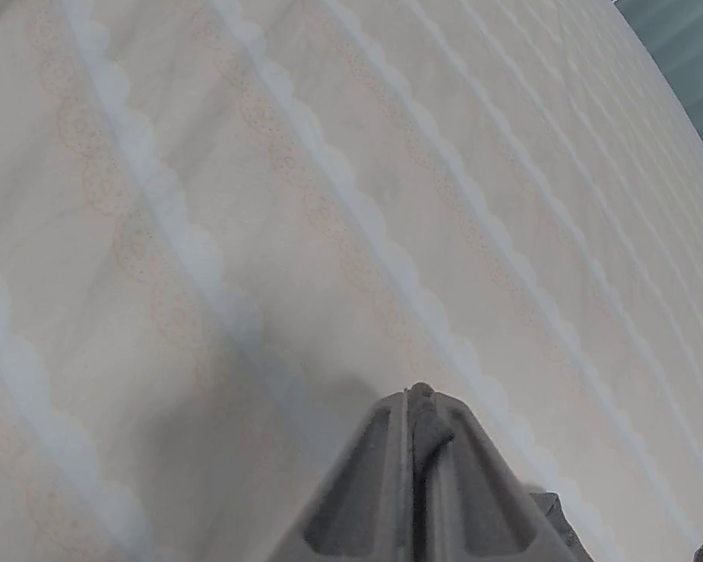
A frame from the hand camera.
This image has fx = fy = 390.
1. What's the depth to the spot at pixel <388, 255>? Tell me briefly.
19.1 centimetres from the camera.
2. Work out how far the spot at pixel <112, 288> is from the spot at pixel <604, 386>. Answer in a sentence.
They're about 29.1 centimetres apart.
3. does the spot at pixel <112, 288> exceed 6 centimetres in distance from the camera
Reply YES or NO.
YES
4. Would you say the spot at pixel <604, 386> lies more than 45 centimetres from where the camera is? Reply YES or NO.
NO
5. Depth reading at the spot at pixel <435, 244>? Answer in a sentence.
It's about 20.5 centimetres away.
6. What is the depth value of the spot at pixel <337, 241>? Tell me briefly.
18.0 centimetres, roughly.
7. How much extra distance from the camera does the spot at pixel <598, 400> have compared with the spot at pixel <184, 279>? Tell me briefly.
Around 8.9 centimetres deeper.
